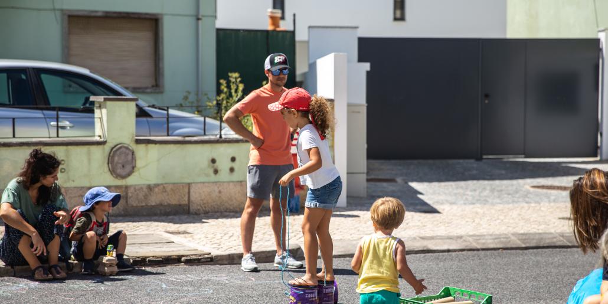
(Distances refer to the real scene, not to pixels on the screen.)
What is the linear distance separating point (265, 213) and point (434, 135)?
13766mm

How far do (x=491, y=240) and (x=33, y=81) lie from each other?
6126 mm

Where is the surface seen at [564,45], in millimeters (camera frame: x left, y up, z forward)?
(-5643, 2301, 34382)

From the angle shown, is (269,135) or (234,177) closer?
(269,135)

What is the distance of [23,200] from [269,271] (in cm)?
236

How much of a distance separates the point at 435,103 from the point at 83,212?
2100cm

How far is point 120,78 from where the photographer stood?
28079 millimetres

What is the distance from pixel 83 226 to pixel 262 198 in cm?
162

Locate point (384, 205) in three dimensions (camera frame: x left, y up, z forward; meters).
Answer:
(-0.47, -0.31, 9.31)

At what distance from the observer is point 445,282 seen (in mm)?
13255

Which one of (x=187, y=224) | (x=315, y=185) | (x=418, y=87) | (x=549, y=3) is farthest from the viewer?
(x=549, y=3)

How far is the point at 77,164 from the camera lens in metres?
18.9

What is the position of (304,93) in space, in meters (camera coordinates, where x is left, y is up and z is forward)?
(0.00, 0.42, 11.30)

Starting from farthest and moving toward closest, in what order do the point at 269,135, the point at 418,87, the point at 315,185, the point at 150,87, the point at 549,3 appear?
the point at 549,3
the point at 418,87
the point at 150,87
the point at 269,135
the point at 315,185

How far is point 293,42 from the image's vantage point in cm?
3023

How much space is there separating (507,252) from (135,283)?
5094mm

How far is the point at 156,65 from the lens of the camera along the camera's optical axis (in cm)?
2841

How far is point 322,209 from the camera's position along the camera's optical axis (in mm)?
11306

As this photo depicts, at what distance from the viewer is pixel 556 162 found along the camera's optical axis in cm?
3331

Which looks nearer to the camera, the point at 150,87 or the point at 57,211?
the point at 57,211

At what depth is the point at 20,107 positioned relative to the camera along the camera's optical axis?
1903 cm

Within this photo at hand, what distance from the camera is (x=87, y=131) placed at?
766 inches

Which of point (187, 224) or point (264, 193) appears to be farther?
point (187, 224)
